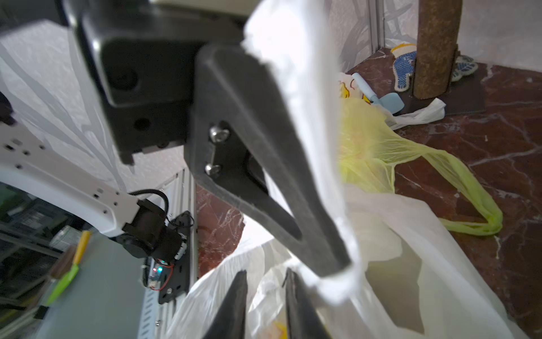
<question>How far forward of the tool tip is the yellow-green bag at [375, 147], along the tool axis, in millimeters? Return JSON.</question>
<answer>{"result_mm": 230}</answer>
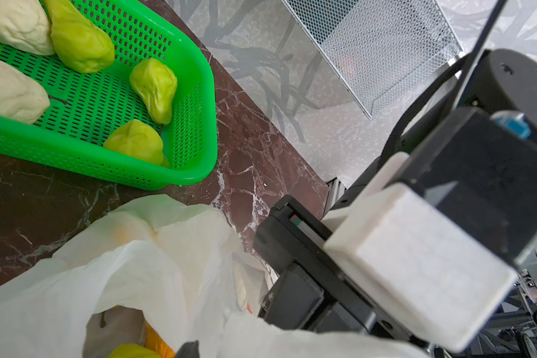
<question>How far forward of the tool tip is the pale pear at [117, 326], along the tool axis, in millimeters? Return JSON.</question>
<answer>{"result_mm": 133}</answer>
